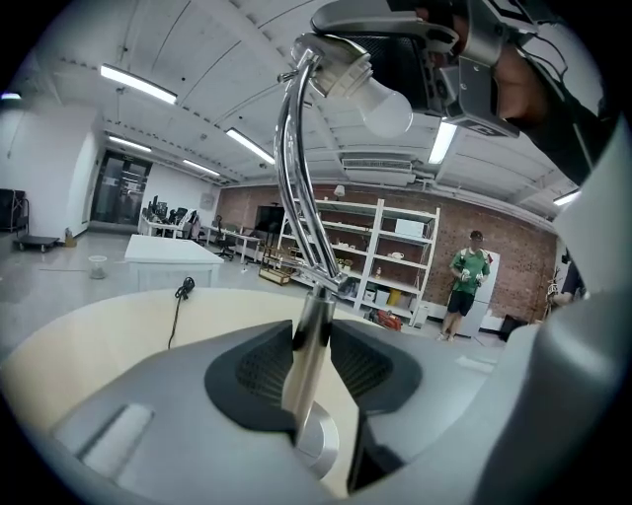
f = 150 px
Pick the nearer of the surface at (404,321) and the surface at (182,265). Tell me briefly. Answer: The surface at (182,265), I think.
Where along the depth axis is the surface at (400,147), counting from the camera? Roughly is fine. Answer in a sentence. Answer: Its depth is about 2.1 metres.
Would you say the surface at (258,299) is behind the surface at (371,304), depth-wise, from the camera's view? (Y/N) Answer: N
depth of the surface at (268,126)
Roughly is fine. Tell me briefly. Answer: Roughly 2.3 metres.
How far off is the surface at (442,238) from whoever took this picture? Roughly is fine. Answer in a sentence. Answer: Its depth is about 2.5 metres.
How long would a straight line from the surface at (404,321) to the surface at (442,238) be? Roughly is fine. Tell me briefly. Answer: roughly 1.9 metres
How far does the surface at (268,126) sit from the surface at (258,299)? Roughly is fine. Tell me briefly. Answer: 3.1 metres or so.
